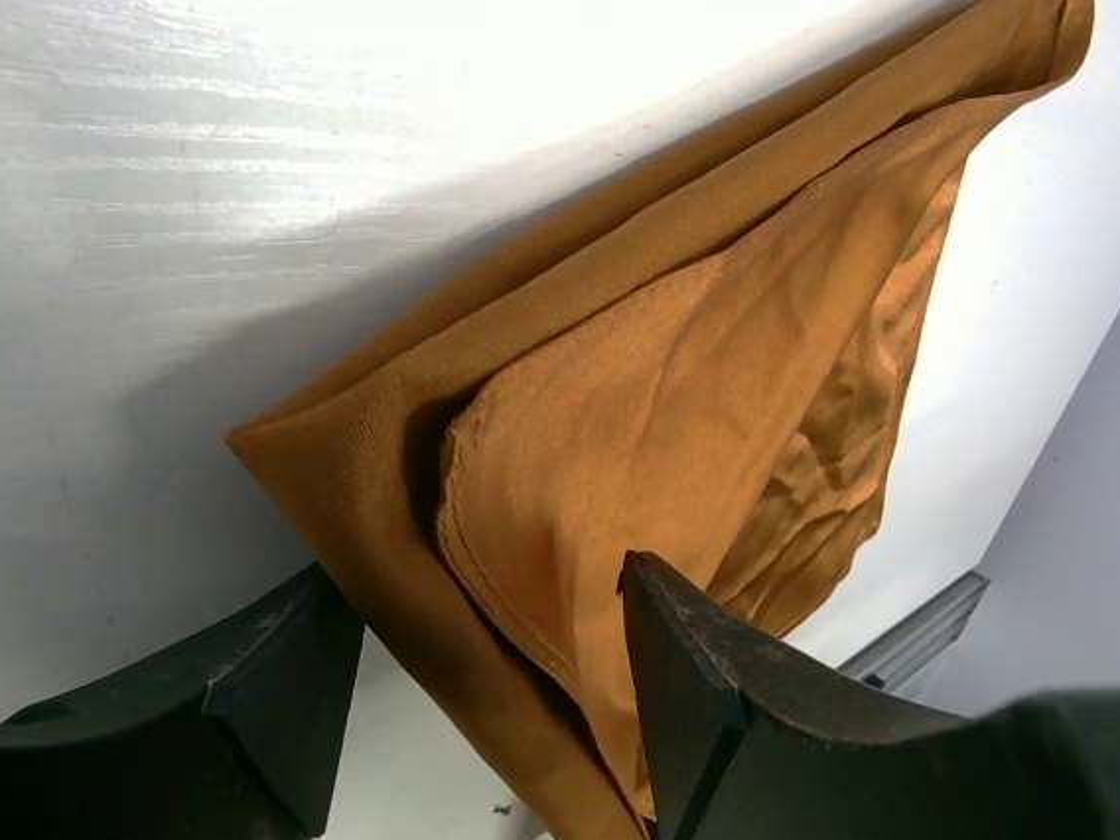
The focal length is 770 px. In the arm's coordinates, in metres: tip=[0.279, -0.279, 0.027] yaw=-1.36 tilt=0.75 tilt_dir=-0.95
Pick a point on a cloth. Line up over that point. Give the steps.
Cloth: at (671, 371)
Spot straight below the gripper: (491, 564)
Error right in the image ≈ 0.059 m
Error up in the image ≈ 0.018 m
Image right, in the arm's axes = (cos(yaw), sin(yaw)) = (cos(-1.36), sin(-1.36)) = (0.209, -0.978)
Image up, in the arm's axes = (-sin(yaw), cos(yaw)) = (0.978, 0.209)
Move = error right × image right + error up × image up = 0.059 × (0.209, -0.978) + 0.018 × (0.978, 0.209) = (0.030, -0.054) m
Target = tip + move = (0.279, -0.279) + (0.030, -0.054) = (0.309, -0.333) m
Distance to move = √(0.030² + (-0.054)²) = 0.062 m
Lined up before moving (within 0.02 m)? 0.062 ≥ 0.02, so no
